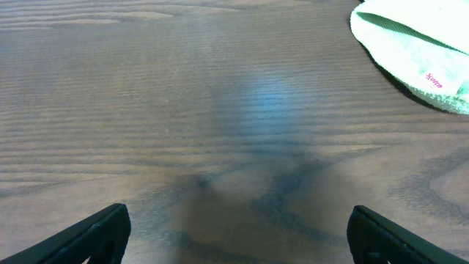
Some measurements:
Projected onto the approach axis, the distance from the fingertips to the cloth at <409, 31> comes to 19.3 cm.
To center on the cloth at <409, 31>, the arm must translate right.
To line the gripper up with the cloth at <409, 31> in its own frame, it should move 17.8 cm right and 5.8 cm up.
